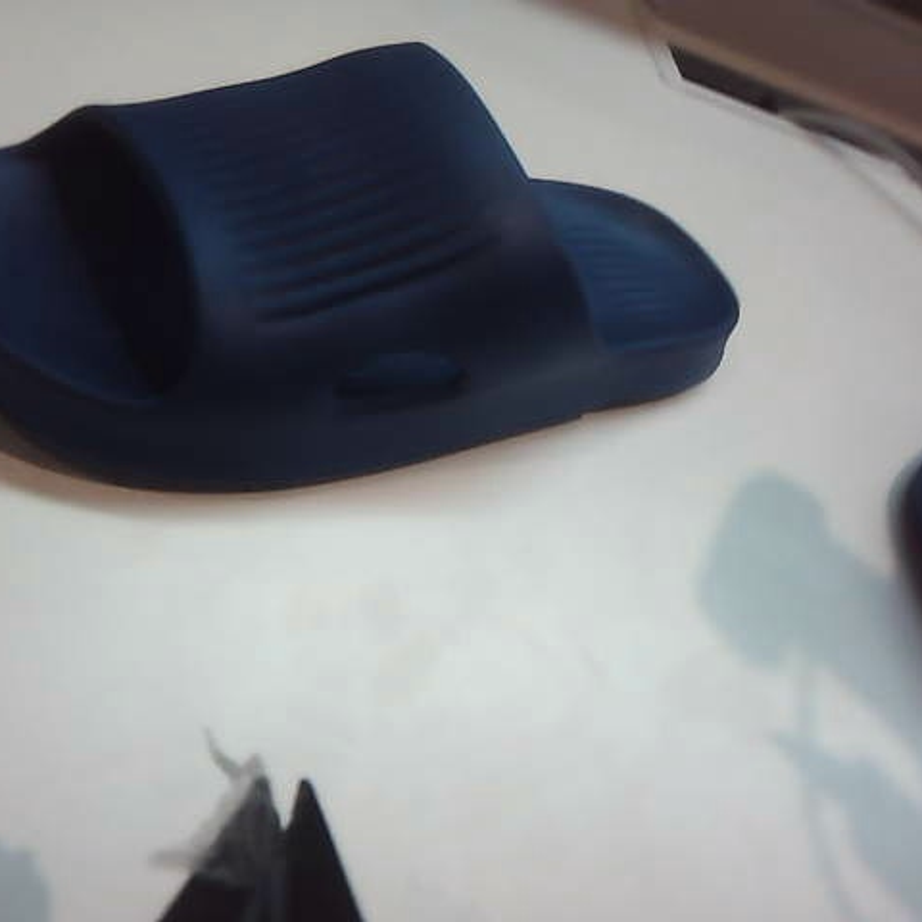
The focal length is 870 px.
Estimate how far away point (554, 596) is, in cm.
23.7
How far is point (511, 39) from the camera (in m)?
0.47
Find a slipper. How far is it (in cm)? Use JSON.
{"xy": [310, 269], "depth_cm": 20.2}
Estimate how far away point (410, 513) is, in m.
0.24
